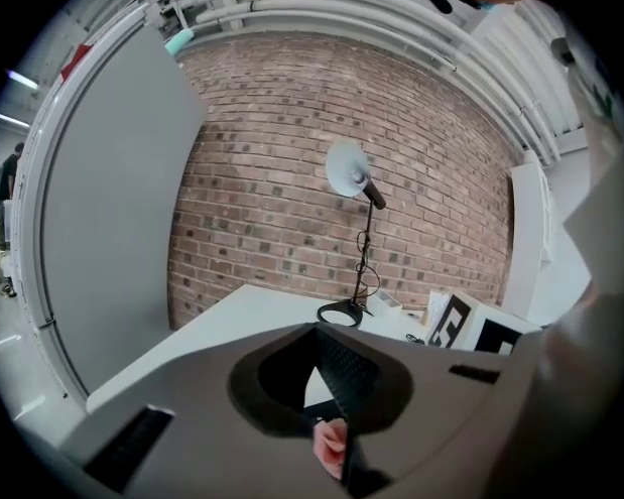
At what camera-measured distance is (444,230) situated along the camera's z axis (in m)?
0.637

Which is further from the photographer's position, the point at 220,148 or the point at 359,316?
the point at 220,148

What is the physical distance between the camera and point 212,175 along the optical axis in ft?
1.834

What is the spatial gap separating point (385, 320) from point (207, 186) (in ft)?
2.926

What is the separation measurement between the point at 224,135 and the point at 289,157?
13.61 inches

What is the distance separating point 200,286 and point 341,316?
24.13 inches

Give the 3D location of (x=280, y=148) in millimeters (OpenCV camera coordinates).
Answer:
(-133, -429, 569)

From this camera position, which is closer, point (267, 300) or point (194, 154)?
point (267, 300)

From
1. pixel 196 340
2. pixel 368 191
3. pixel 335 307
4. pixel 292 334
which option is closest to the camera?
pixel 292 334

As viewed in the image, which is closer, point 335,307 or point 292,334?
point 292,334

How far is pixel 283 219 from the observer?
0.592 m

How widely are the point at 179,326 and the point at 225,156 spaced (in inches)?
33.77

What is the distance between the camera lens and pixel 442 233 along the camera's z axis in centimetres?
63.7

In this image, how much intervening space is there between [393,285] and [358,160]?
54.8cm

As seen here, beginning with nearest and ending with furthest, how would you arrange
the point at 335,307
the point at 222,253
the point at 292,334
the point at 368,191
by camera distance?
the point at 292,334 < the point at 368,191 < the point at 335,307 < the point at 222,253

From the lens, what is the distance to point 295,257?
1.983 feet

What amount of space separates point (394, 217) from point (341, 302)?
1.428 feet

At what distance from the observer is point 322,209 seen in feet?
1.960

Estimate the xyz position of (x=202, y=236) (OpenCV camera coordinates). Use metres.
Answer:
(-0.475, -0.056, 0.573)

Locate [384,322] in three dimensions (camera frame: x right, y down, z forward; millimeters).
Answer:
(256, 257, 477)

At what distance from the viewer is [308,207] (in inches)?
23.38

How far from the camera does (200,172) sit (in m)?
0.553

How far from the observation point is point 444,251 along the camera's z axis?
2.115 feet
